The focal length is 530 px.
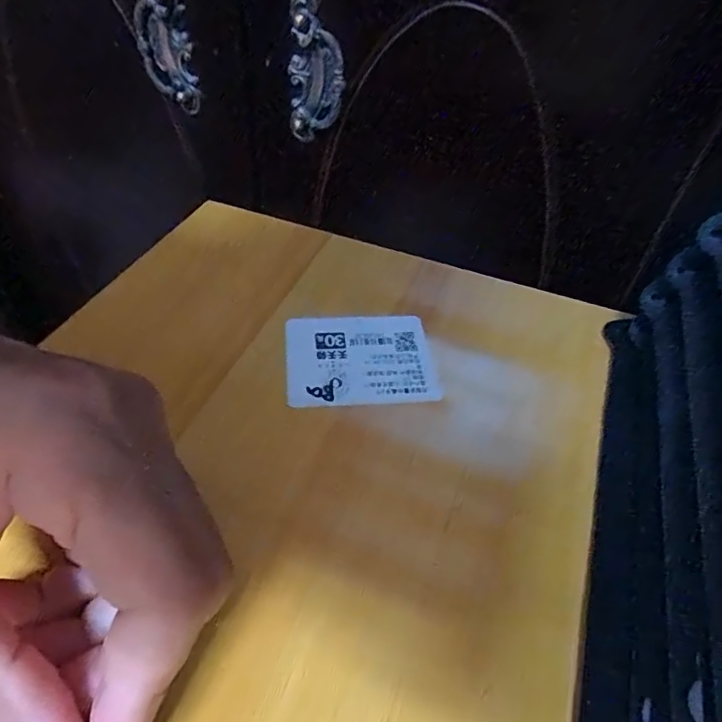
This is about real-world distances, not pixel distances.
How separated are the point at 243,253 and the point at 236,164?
201 mm

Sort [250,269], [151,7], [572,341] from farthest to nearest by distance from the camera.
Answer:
[572,341] → [151,7] → [250,269]

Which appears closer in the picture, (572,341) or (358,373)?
(358,373)

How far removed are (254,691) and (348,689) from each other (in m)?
0.024

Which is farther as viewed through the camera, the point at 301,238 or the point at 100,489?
the point at 301,238

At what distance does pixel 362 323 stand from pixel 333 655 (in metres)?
0.132

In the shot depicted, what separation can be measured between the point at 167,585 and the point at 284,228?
212mm

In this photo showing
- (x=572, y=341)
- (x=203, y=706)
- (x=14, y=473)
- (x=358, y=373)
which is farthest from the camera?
(x=572, y=341)

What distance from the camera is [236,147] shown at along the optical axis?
1.372 feet

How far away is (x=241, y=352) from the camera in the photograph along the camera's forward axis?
215 mm

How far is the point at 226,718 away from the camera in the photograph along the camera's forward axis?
0.428 feet

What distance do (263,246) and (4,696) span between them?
0.208 meters

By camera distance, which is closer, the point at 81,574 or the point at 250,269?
the point at 81,574

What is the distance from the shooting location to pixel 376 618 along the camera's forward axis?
151 millimetres

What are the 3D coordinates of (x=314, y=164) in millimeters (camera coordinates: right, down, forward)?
(-35, -149, 404)

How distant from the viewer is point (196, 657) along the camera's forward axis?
0.140 metres

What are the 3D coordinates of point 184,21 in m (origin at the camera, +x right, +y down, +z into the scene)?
(-0.121, -0.233, 0.366)

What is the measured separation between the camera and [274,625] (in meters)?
0.146

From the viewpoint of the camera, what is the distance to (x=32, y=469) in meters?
0.100

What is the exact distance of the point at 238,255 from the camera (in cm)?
26.4

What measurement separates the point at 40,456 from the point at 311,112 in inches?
13.32

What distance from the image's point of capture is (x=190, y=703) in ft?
0.436

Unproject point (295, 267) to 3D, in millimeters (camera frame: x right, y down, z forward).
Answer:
(-32, -46, 259)
